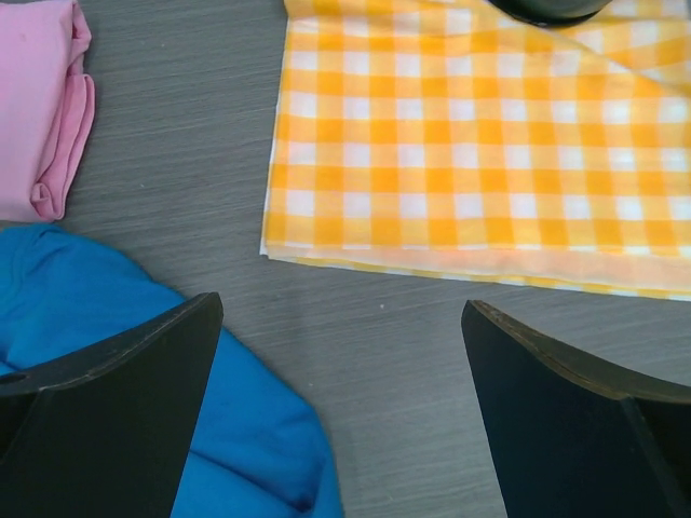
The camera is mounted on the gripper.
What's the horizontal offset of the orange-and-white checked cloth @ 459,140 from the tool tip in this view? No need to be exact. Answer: Right by 11 cm.
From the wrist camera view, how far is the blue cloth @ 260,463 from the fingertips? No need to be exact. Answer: 24 cm.
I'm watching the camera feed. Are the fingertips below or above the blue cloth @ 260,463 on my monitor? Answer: Above.
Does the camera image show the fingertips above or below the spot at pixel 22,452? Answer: Above.
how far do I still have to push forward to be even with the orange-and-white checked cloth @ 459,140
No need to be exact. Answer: 27 cm.
